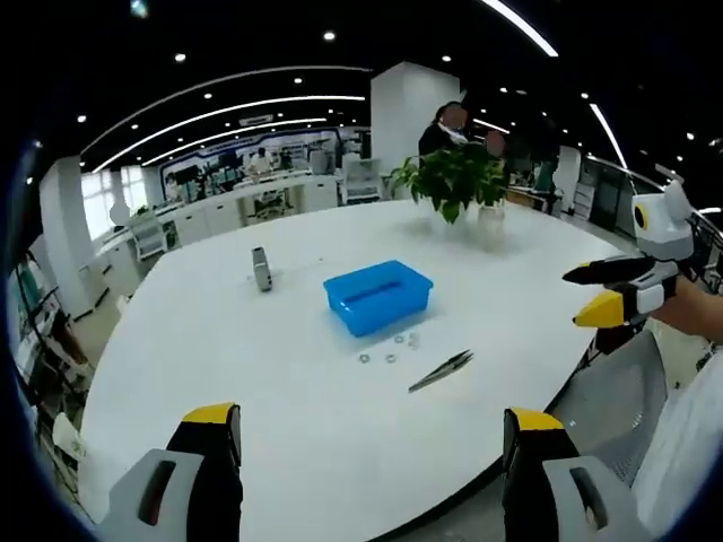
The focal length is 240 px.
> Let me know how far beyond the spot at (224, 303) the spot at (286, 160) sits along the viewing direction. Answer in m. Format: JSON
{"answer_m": 4.043}
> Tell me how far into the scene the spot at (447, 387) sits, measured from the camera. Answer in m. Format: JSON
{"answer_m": 0.291}
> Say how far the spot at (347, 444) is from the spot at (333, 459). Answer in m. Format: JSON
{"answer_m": 0.024}
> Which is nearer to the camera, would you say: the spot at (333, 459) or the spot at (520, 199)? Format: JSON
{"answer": "spot at (333, 459)"}
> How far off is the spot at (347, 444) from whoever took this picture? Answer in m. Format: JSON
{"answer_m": 0.229}
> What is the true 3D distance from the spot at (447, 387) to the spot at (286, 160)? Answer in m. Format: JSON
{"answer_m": 5.631}
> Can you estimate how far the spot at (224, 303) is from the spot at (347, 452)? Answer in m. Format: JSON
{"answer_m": 0.418}
